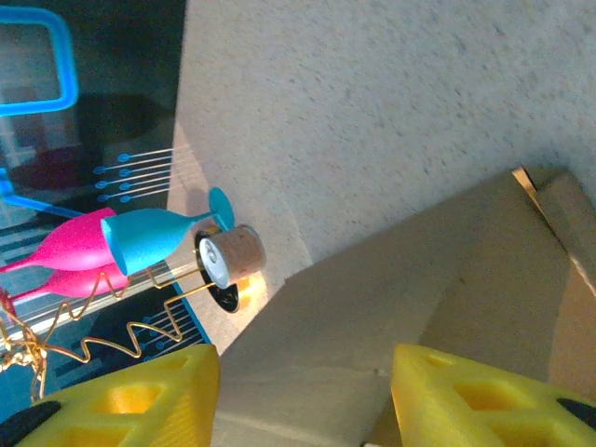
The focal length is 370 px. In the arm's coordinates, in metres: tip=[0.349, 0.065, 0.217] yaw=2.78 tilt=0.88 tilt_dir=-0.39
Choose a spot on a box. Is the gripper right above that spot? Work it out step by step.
Box: at (475, 278)
Where the gripper would land: (549, 204)
Offset right in the image ≈ -0.001 m
Offset up in the image ≈ -0.015 m
Image right, in the arm's axes = (cos(yaw), sin(yaw)) = (cos(2.78), sin(2.78)) = (-0.935, 0.354)
Image up, in the arm's axes = (-sin(yaw), cos(yaw)) = (-0.354, -0.935)
Move = offset right * image right + offset up * image up = -0.001 * (-0.935, 0.354) + (-0.015) * (-0.354, -0.935) = (0.006, 0.014) m
Target = tip + move = (0.349, 0.065) + (0.006, 0.014) = (0.355, 0.079) m
Length of the move = sqrt(0.006^2 + 0.014^2) = 0.015 m
Lined up (within 0.02 m)? 0.015 < 0.02, so yes
